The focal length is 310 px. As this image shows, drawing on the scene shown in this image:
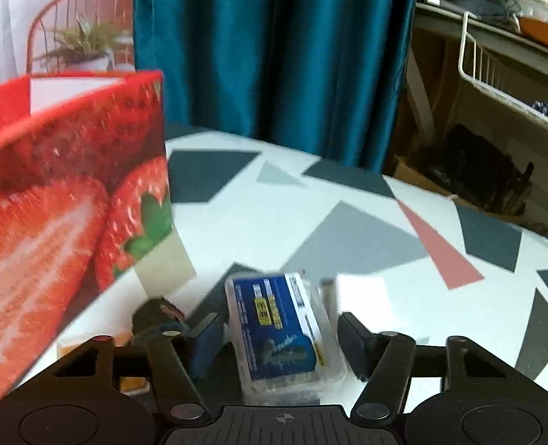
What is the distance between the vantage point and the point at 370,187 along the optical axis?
0.367 meters

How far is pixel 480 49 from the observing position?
1.331 feet

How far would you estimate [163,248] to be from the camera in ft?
0.814

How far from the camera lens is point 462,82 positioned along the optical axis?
0.803 m

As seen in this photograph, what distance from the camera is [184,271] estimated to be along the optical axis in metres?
0.230

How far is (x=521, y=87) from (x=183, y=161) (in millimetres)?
589

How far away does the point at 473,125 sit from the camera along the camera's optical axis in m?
0.883

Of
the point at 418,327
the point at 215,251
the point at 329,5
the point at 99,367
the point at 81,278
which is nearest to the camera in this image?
the point at 99,367

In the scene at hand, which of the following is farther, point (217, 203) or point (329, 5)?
point (329, 5)

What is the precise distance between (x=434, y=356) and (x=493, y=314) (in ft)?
0.654

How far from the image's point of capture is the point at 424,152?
2.575 feet

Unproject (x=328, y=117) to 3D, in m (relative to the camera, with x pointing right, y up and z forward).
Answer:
(0.085, 0.166, 0.478)

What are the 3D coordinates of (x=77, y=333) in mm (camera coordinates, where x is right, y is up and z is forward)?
(-132, -72, 172)

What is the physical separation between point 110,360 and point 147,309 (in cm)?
12.7

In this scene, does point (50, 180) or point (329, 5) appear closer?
point (50, 180)

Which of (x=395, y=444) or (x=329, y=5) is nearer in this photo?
(x=395, y=444)

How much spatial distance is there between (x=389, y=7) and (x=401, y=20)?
3.4 cm

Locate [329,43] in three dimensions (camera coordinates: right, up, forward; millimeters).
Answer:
(77, 258, 397)

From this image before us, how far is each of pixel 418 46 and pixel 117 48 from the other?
878mm

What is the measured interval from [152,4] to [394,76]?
0.419 m

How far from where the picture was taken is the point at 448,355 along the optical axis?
0.071m

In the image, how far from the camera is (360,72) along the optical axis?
47.1cm

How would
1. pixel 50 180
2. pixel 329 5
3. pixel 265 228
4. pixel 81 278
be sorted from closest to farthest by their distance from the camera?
pixel 50 180, pixel 81 278, pixel 265 228, pixel 329 5
